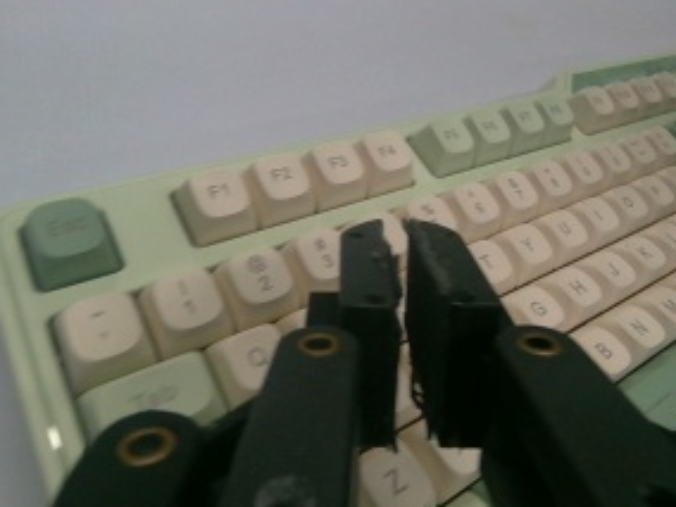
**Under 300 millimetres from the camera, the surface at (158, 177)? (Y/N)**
Y.

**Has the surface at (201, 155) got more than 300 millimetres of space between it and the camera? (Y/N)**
N.

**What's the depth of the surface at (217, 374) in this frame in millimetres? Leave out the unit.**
113

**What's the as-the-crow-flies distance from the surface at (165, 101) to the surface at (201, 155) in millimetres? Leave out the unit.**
35

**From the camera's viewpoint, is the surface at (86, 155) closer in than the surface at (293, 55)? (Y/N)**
Y.

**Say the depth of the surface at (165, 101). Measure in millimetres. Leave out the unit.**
212

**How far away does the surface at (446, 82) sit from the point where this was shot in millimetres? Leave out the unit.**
273

